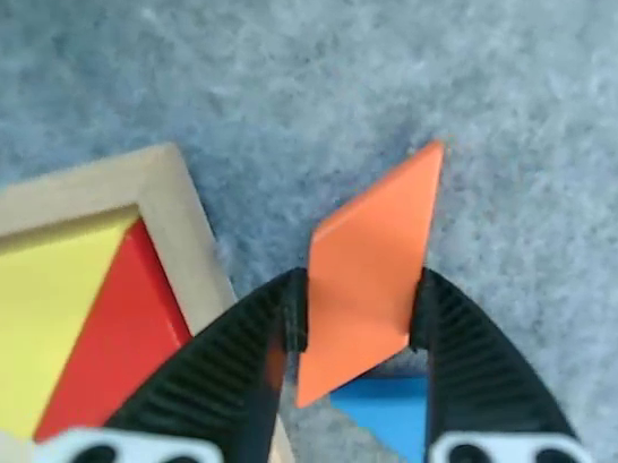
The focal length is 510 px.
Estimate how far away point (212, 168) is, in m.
0.115
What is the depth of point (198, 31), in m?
0.105
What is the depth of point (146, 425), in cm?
7.7
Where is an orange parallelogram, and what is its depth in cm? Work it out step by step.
Position in the image: (372, 260)
Opposite edges: (309, 263), (417, 282)
Apparent span = sqrt((417 - 309)^2 + (282 - 263)^2) = 110 px
True span ≈ 2.4 cm
Depth = focal length * true span / apparent span = 510 * 2.4 / 110 = 11.1 cm
